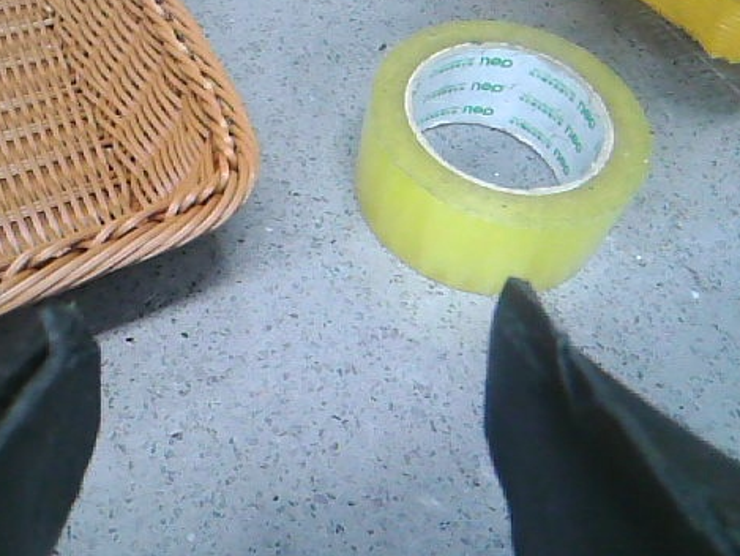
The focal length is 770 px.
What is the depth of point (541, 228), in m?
0.28
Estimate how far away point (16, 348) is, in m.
0.09
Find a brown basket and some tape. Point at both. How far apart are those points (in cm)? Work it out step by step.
Brown basket: at (29, 125), depth ~ 32.6 cm
Tape: at (474, 232), depth ~ 28.2 cm
Difference in the image plane ~ 18.3 cm
Depth difference = 32.6 - 28.2 = 4.4 cm
Distance = sqrt(difference in the image plane**2 + depth difference**2) = sqrt(18.3**2 + 4.4**2) = 18.8 cm
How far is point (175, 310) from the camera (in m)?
0.29
